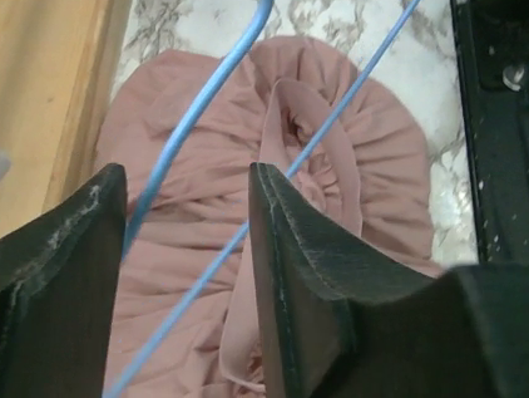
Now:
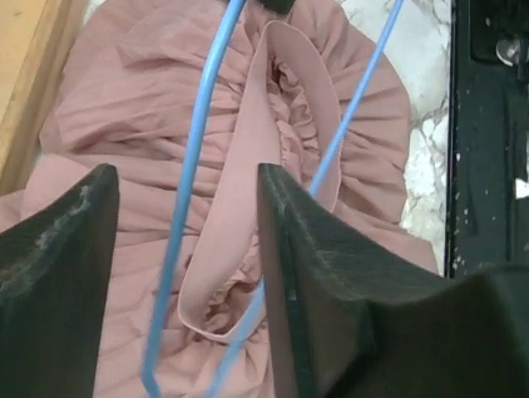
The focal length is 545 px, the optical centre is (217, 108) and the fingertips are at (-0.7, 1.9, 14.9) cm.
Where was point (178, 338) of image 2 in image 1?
[224, 392]
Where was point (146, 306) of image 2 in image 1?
[190, 363]
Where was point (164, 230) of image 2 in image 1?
[200, 288]
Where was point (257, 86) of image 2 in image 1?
[273, 140]
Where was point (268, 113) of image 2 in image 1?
[287, 165]
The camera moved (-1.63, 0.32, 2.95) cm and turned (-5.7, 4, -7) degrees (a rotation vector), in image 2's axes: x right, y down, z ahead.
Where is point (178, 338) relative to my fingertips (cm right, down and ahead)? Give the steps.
In image 1: (224, 392)
Lens distortion: small
With the camera's turn undone = (224, 392) rotated by (5.7, -4, 7) degrees = (156, 324)
Disparity in x = 156 - 178 = -22 px
Pixels from centre = 156 - 217 = -61 px
Depth = (focal length * move right - pixels from centre * move ahead) / disparity = (545 * (-1.63) - (-61) * 2.95) / (-22) = (-888.35 - (-179.95)) / (-22) = -708.4 / (-22) = 32.2 cm
Right of the camera = (x - centre x) * depth / focal length = (178 - 217) * 32.2 / 545 = -2.3 cm
Down from the camera = (y - centre y) * depth / focal length = (338 - 108) * 32.2 / 545 = 13.6 cm
From the fingertips = (right, down, depth) - fingertips = (-2.3, 13.6, 32.2) - (-0.7, 1.9, 14.9) = (-1.6, 11.7, 17.3) cm
Between the fingers? no
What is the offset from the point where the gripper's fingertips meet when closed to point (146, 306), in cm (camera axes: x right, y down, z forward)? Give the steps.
In image 1: (190, 363)
Lens distortion: small
With the camera's turn undone = (190, 363) rotated by (5.7, -4, 7) degrees = (127, 294)
Disparity in x = 127 - 146 = -19 px
Pixels from centre = 127 - 217 = -90 px
Depth = (focal length * move right - pixels from centre * move ahead) / disparity = (545 * (-1.63) - (-90) * 2.95) / (-19) = (-888.35 - (-265.5)) / (-19) = -622.85 / (-19) = 32.8 cm
Right of the camera = (x - centre x) * depth / focal length = (146 - 217) * 32.8 / 545 = -4.3 cm
Down from the camera = (y - centre y) * depth / focal length = (306 - 108) * 32.8 / 545 = 11.9 cm
From the fingertips = (right, down, depth) - fingertips = (-4.3, 11.9, 32.8) - (-0.7, 1.9, 14.9) = (-3.6, 10.0, 17.9) cm
Between the fingers? no
